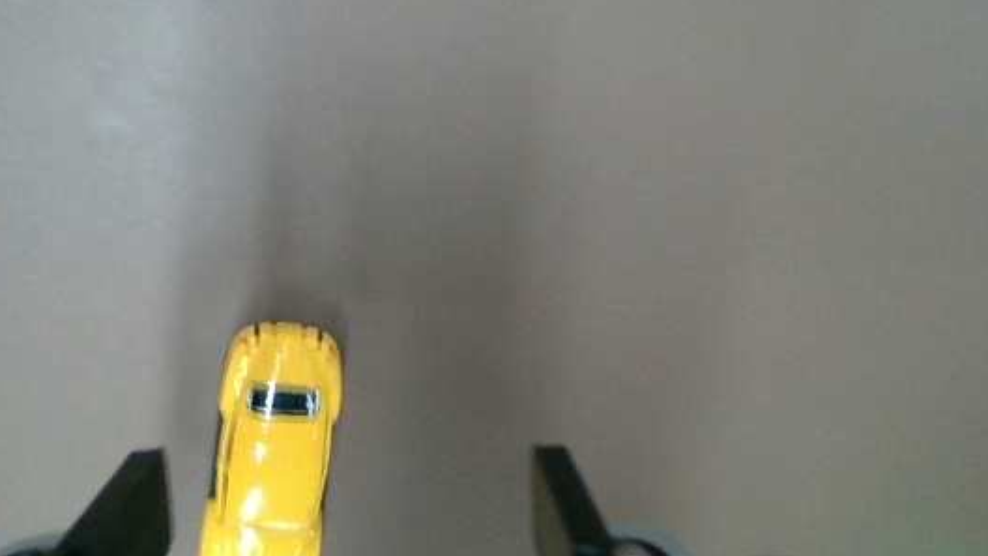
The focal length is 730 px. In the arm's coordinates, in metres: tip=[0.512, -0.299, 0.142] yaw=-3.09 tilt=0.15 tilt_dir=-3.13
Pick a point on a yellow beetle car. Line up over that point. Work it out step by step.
Yellow beetle car: pixel (281, 382)
Going straight down, the gripper lands at: (325, 328)
Gap right in the image ~ -0.017 m
Gap up in the image ~ -0.012 m
Image right, in the arm's axes = (cos(yaw), sin(yaw)) = (cos(-3.09), sin(-3.09)) = (-0.999, -0.052)
Image up, in the arm's axes = (-sin(yaw), cos(yaw)) = (0.052, -0.999)
Move = gap right * image right + gap up * image up = -0.017 * (-0.999, -0.052) + (-0.012) * (0.052, -0.999) = (0.016, 0.013) m
Target = tip + move = (0.512, -0.299) + (0.016, 0.013) = (0.528, -0.286) m
Length of the move = sqrt(0.016**2 + 0.013**2) = 0.021 m
Lined up before moving (within 0.02 m)? 0.021 >= 0.02, so no
